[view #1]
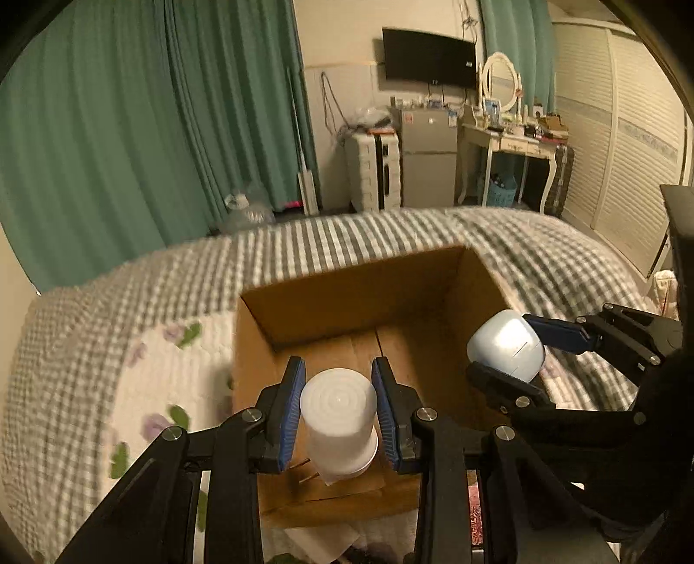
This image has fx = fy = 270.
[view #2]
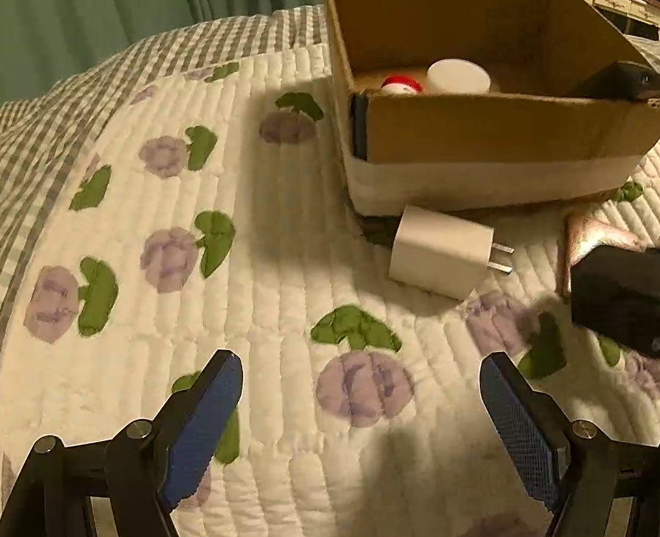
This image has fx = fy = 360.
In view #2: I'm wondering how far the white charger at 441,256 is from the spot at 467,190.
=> Approx. 4.7 centimeters
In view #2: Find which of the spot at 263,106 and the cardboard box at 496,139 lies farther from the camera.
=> The spot at 263,106
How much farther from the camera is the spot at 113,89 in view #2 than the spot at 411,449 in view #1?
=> 26.7 centimeters
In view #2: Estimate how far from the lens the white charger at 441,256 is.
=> Approx. 17.8 centimeters
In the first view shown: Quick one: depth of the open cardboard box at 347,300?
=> Approx. 25.3 centimeters
